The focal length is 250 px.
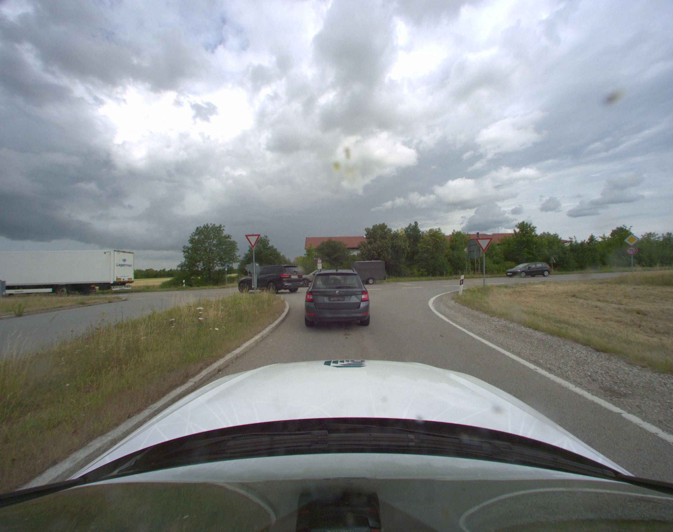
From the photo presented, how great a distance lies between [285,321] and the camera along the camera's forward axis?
7.09 meters

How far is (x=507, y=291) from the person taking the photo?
41.2 ft

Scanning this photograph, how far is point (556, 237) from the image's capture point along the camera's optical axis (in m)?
41.4

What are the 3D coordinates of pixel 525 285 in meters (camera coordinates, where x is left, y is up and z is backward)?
(-11.07, -1.26, -15.16)

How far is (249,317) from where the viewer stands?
6.15 m

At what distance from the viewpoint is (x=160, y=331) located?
5690mm

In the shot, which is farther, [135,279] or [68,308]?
[135,279]

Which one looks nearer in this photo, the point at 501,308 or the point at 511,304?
the point at 501,308

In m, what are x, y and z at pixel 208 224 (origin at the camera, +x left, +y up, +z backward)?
(17.94, 5.33, -33.92)

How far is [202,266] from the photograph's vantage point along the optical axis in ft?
116

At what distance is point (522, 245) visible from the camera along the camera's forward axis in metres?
41.2

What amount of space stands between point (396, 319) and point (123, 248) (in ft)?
86.1

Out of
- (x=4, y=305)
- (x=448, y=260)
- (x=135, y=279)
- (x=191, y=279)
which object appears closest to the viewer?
(x=4, y=305)

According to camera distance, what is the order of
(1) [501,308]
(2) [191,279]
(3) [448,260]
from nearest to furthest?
(1) [501,308] < (2) [191,279] < (3) [448,260]

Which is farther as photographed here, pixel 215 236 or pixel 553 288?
pixel 215 236

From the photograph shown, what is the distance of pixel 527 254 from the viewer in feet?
128

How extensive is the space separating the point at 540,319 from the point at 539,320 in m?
0.31

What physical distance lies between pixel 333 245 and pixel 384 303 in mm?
32712

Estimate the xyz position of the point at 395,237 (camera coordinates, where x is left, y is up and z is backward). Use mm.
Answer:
(-7948, 3907, -36620)

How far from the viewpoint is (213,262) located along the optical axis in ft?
105

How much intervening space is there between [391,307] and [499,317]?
3.29 metres

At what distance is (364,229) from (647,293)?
2988 centimetres

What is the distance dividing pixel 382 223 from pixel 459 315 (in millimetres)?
31630
